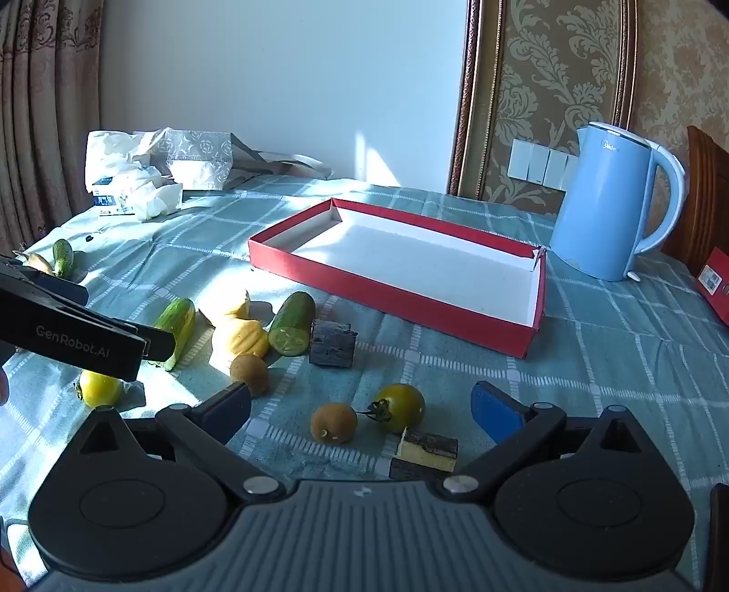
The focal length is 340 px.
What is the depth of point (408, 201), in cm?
62.1
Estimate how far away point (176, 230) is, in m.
0.469
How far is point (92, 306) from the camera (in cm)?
30.5
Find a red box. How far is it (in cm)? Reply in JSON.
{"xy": [472, 284], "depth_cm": 38.0}
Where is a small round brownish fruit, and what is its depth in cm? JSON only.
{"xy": [335, 420], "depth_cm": 20.1}
